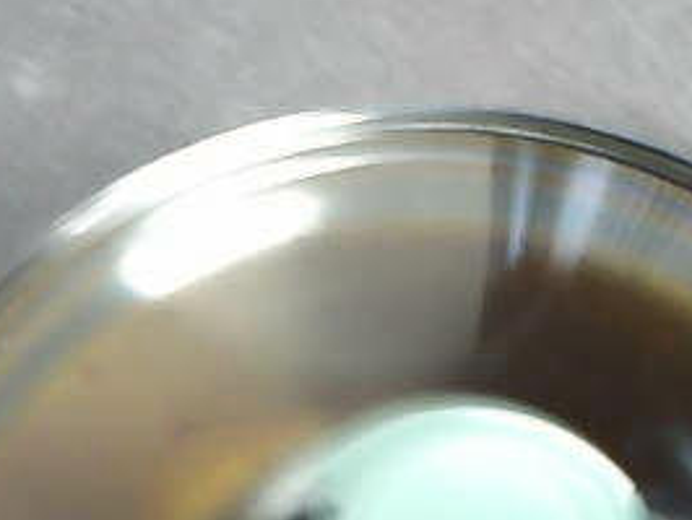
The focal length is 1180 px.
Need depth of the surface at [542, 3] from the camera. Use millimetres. Approximately 373 mm.
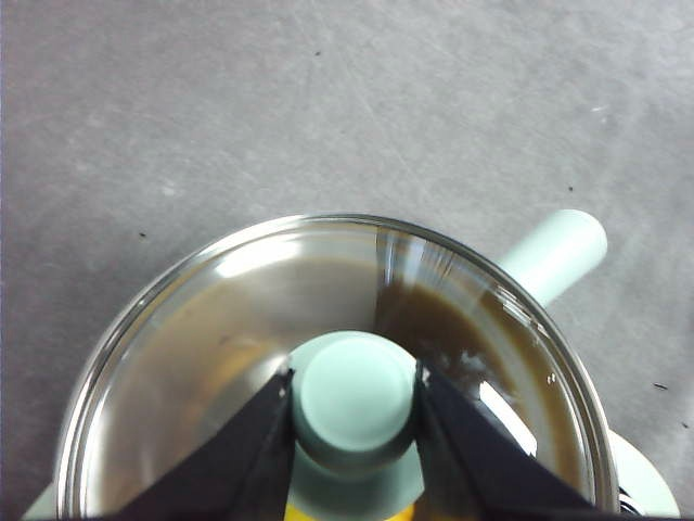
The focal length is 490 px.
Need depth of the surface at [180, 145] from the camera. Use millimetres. Approximately 373 mm.
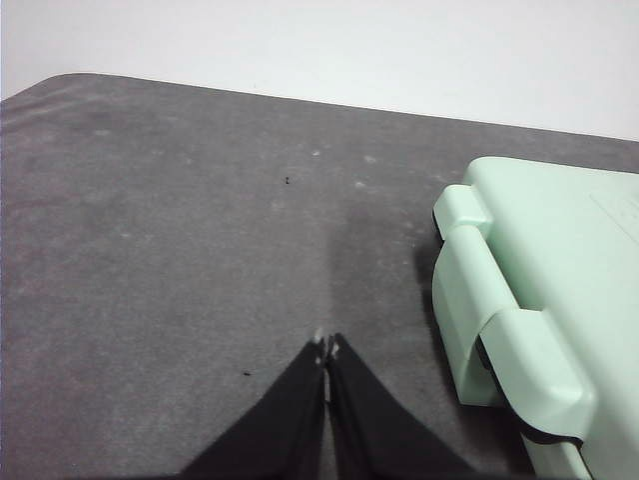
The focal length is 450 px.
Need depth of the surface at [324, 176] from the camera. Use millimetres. Approximately 481 mm.
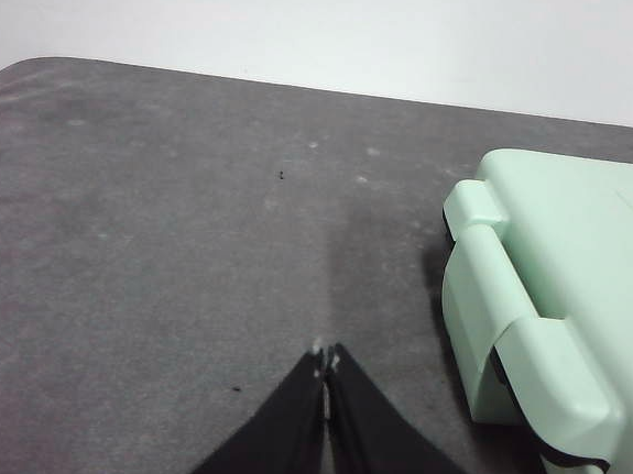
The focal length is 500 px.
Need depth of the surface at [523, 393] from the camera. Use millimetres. Approximately 189 mm.
